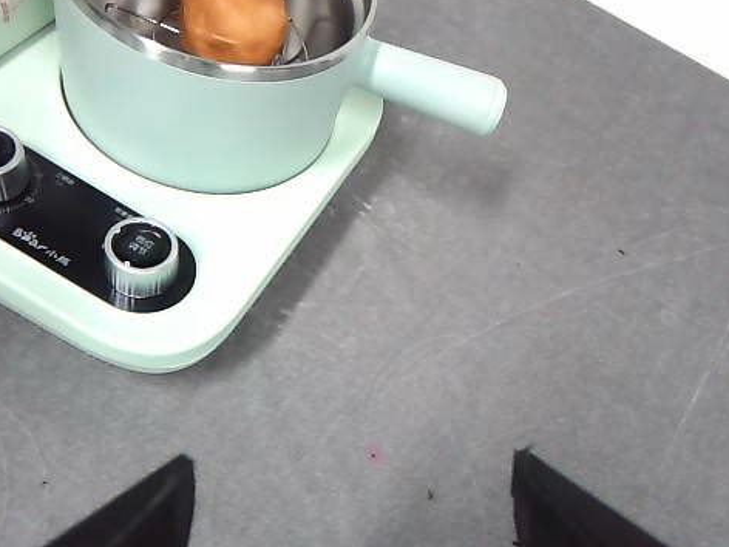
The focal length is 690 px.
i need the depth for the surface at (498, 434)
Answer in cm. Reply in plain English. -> The camera is separated from the surface at (498, 434) by 40.8 centimetres.
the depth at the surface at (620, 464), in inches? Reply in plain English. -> The z-distance from the camera to the surface at (620, 464) is 16.6 inches.
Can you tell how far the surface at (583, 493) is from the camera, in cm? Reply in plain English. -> Along the camera's viewing axis, the surface at (583, 493) is 10.2 centimetres out.
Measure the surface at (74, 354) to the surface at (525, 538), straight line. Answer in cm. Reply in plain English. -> The surface at (74, 354) and the surface at (525, 538) sit about 30.6 centimetres from each other.
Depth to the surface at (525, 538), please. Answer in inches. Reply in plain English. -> The surface at (525, 538) appears at a camera distance of 4.3 inches.
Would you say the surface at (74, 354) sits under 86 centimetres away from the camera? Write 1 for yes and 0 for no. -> 1
